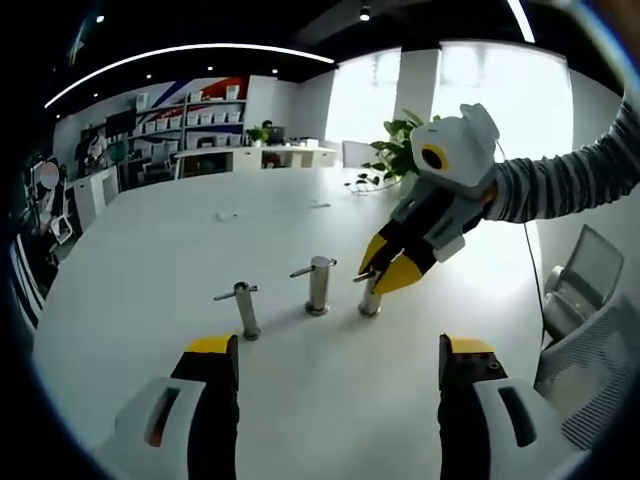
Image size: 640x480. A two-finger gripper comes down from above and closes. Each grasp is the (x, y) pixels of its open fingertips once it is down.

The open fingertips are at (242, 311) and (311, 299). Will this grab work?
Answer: No

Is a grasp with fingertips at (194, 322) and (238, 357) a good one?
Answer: No

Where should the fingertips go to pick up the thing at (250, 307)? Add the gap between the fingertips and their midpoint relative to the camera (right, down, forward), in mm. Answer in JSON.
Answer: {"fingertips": [[204, 319], [277, 306]], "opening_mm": 70, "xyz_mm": [-82, 61, 168]}

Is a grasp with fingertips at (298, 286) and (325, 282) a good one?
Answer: No

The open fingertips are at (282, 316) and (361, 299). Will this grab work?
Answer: No

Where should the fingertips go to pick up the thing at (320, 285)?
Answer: [[278, 297], [344, 276]]

